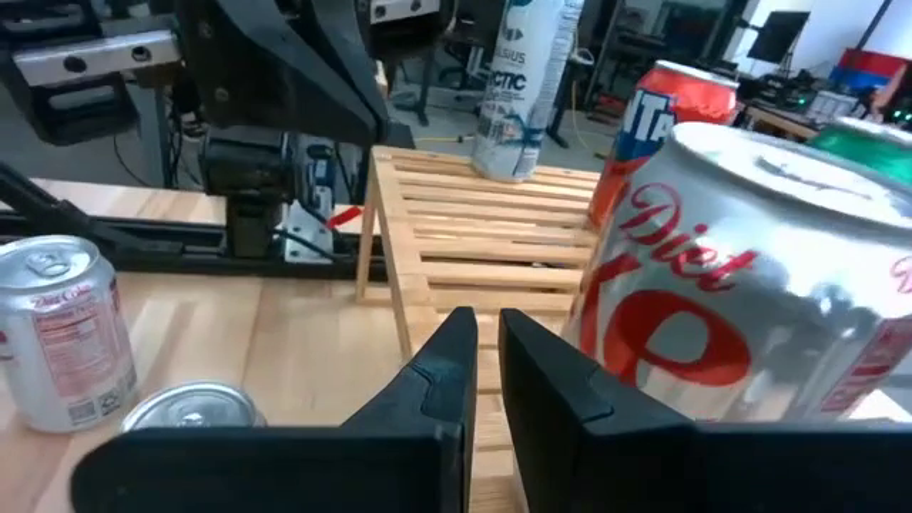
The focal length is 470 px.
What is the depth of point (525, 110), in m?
0.369
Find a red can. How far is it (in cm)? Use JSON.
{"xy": [681, 94], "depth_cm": 28.7}
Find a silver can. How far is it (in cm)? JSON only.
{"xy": [204, 403], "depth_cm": 21.1}
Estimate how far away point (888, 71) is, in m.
3.139
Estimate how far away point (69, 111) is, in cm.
16.9
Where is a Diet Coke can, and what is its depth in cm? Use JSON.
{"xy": [64, 341], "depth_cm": 27.0}
